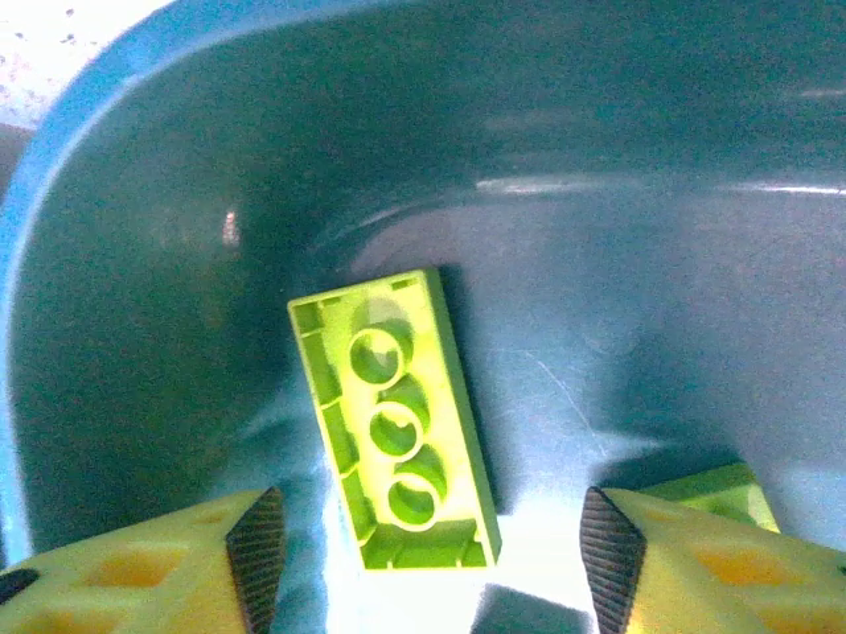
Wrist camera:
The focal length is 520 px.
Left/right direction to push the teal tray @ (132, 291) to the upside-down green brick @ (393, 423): right.
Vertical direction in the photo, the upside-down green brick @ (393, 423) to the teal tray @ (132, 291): up.
